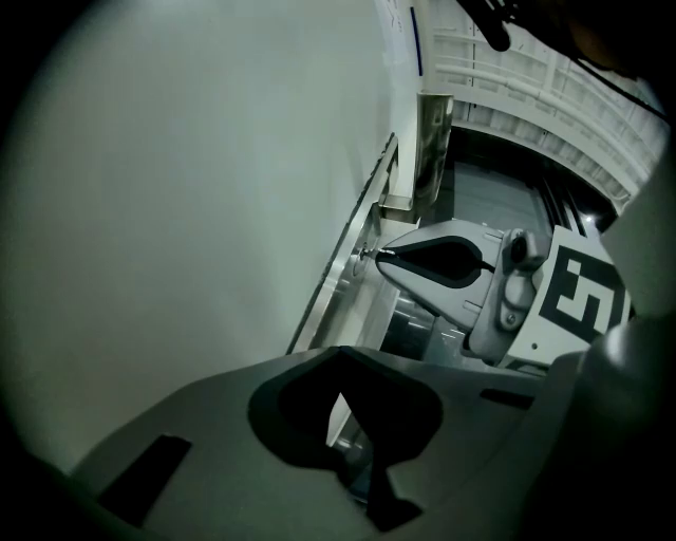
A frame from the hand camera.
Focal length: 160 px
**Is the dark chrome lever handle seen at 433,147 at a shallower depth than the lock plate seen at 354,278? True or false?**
true

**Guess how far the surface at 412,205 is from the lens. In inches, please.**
Around 6.0 inches.

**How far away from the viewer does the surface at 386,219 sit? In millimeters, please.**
About 197 millimeters from the camera.

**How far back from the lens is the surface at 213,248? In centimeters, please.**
About 5.2 centimeters.

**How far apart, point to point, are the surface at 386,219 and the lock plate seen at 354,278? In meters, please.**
roughly 0.093 meters

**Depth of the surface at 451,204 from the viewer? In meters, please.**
Roughly 0.679 meters from the viewpoint.

